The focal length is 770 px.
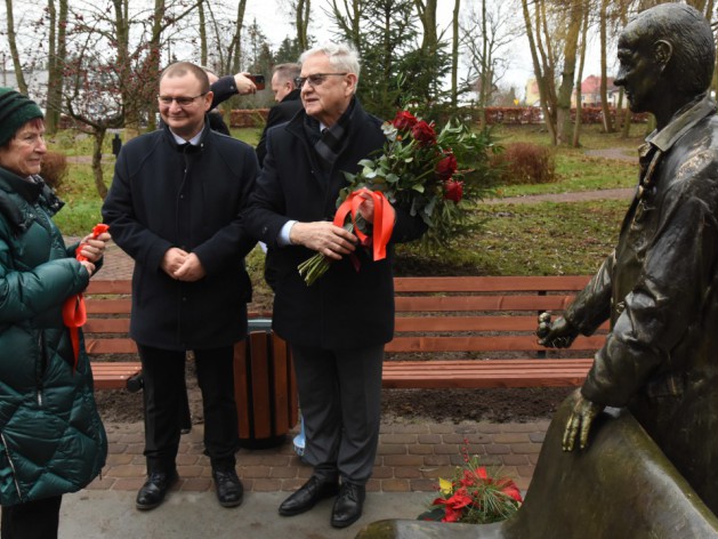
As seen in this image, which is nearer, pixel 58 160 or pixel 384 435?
pixel 384 435

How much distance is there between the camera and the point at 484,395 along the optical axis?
5685 millimetres

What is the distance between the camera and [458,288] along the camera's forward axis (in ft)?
18.0

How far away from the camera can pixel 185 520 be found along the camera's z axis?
3.92 m

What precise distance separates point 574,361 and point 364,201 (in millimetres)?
2514

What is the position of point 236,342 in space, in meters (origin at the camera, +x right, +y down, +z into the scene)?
(-0.64, 0.38, 4.03)

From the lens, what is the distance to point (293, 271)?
3.79m

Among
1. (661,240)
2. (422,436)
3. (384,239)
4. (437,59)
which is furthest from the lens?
(437,59)

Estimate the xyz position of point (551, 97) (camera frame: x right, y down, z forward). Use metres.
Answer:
(8.52, -7.59, 34.08)

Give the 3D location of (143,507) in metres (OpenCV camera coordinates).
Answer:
(-1.12, 1.24, 4.00)

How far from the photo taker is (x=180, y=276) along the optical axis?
3.74 meters

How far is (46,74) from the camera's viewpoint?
13.6 metres

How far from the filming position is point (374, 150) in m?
3.66

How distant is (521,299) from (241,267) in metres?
2.24

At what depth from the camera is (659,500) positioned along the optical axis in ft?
5.55

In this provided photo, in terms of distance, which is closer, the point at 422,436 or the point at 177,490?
the point at 177,490

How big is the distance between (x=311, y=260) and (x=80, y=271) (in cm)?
101

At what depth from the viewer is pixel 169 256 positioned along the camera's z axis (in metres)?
3.76

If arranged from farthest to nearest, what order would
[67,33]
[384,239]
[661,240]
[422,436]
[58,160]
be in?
[58,160]
[67,33]
[422,436]
[384,239]
[661,240]

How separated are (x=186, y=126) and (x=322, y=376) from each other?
4.74 ft

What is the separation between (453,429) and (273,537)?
5.66ft

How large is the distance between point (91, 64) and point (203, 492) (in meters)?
8.66

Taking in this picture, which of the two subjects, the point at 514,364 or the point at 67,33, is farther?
the point at 67,33
